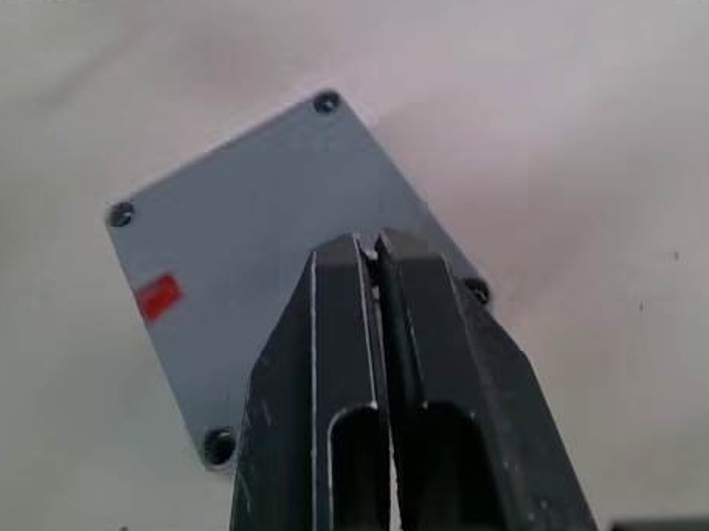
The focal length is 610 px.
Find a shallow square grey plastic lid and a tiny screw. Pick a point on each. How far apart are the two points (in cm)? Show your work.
Shallow square grey plastic lid: at (233, 222), depth ~ 13.8 cm
Tiny screw: at (120, 215), depth ~ 15.4 cm
Offset in the image plane ~ 3.1 cm
Depth offset = 15.4 - 13.8 = 1.6 cm
Distance = sqrt(offset in the image plane**2 + depth offset**2) = sqrt(3.1**2 + 1.6**2) = 3.5 cm
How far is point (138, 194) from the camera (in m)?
0.16
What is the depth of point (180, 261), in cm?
13.9
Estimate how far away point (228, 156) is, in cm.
15.2
